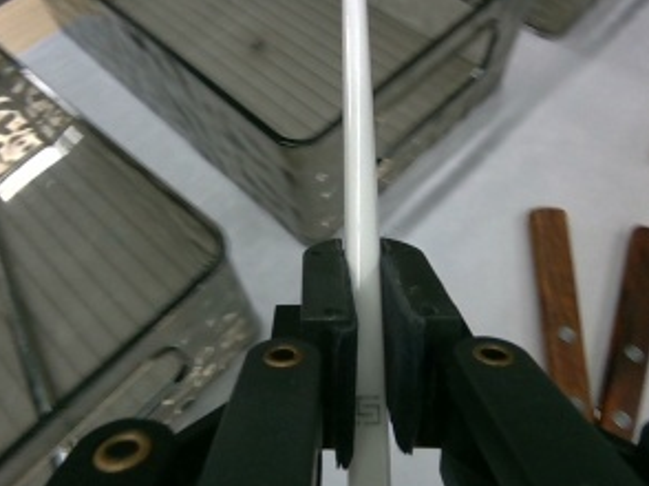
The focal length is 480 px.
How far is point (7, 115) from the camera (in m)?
0.28
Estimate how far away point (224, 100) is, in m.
0.17
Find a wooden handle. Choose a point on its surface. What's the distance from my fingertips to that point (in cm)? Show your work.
Where the fingertips would meet: at (360, 277), depth: about 11.4 cm
Wooden handle: at (561, 328), depth: about 19.0 cm
Forward = object depth - fingertip depth = 19.0 - 11.4 = 7.6 cm
Right of the fingertips: about 8.7 cm
Down from the fingertips: about 2.5 cm
Straight-line distance = sqrt(forward^2 + right^2 + down^2) = sqrt(7.6^2 + 8.7^2 + 2.5^2) = 11.8 cm
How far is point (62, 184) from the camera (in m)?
0.25
